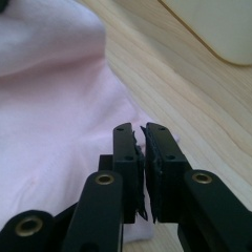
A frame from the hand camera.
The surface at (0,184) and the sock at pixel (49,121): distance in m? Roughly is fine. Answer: ~0.04 m
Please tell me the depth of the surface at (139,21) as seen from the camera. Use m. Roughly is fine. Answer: ~0.20 m
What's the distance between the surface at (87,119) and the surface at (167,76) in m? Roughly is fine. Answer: ~0.08 m
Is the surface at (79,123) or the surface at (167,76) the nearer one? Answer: The surface at (79,123)
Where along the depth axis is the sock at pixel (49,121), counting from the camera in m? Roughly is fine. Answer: ~0.11 m
